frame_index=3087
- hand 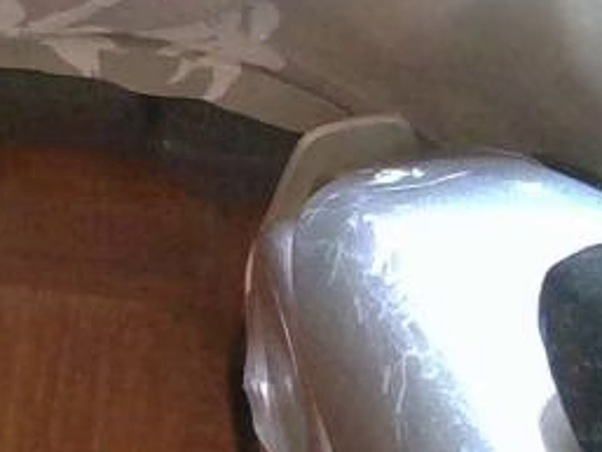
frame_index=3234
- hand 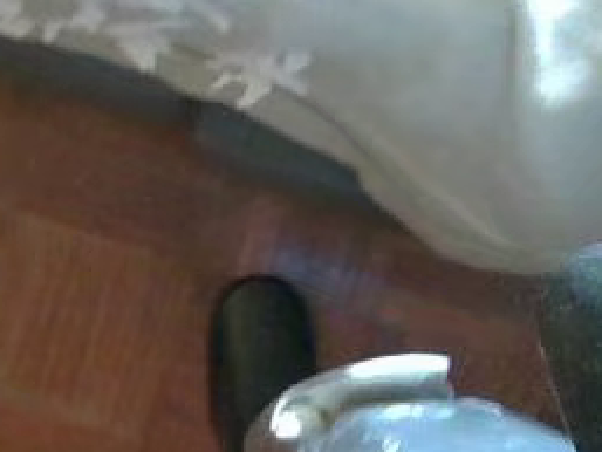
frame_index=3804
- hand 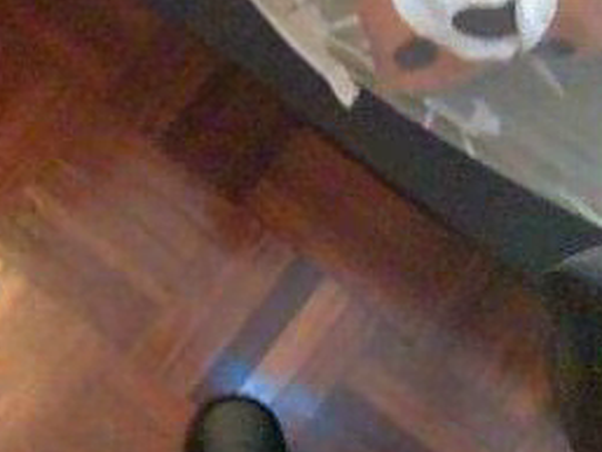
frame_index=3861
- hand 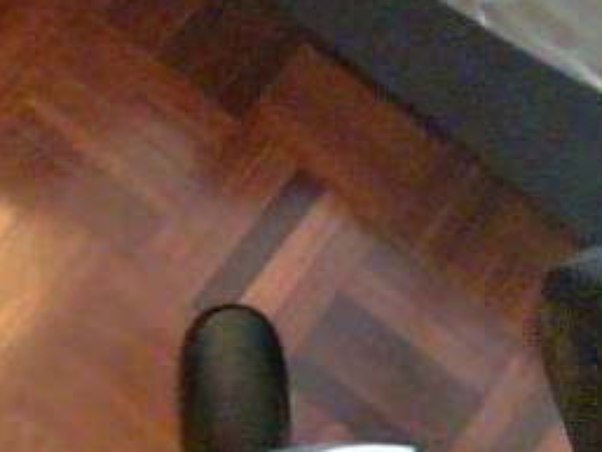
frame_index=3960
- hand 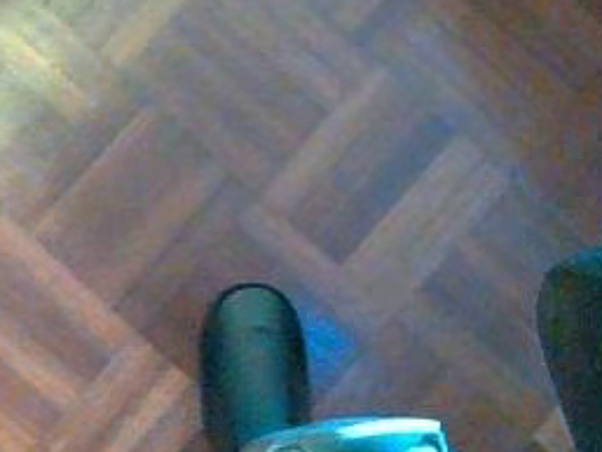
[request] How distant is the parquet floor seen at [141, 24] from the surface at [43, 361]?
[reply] I'd say 24.4 cm.
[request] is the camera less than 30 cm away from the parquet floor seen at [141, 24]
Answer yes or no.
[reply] no
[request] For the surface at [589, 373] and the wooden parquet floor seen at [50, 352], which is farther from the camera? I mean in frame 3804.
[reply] It would be the wooden parquet floor seen at [50, 352].
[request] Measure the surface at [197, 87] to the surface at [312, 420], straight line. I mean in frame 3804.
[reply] Just about 24.3 cm.
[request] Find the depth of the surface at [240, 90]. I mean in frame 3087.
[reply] The camera is 32.9 cm from the surface at [240, 90].
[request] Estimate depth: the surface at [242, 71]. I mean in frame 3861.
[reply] Approximately 66.5 cm.
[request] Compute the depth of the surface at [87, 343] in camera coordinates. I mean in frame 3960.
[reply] It's roughly 64.0 cm from the lens.
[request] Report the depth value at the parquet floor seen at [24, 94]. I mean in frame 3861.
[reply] It's about 63.8 cm away.
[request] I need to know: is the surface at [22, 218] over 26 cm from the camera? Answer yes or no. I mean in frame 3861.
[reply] yes
